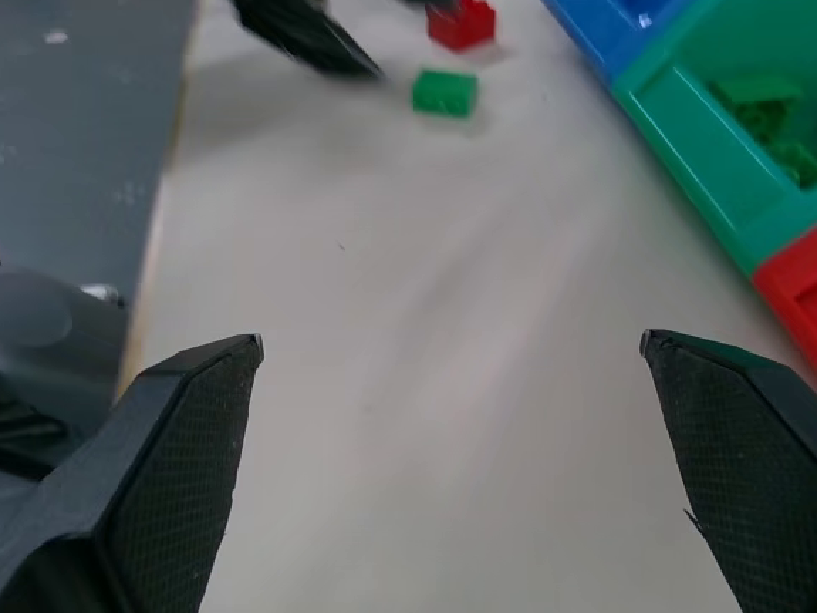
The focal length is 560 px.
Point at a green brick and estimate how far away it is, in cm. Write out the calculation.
Pixel: (444, 93)
Edge pixels: (412, 90), (476, 97)
Size in pixels = √((476 − 412)² + (97 − 90)²) = 64 px
Physical size ≈ 3.3 cm
Depth = focal length × physical size / size in pixels = 560 × 3.3 / 64 = 28.9 cm
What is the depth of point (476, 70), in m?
0.33
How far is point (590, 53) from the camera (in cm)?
28.1
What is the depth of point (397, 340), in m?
0.21
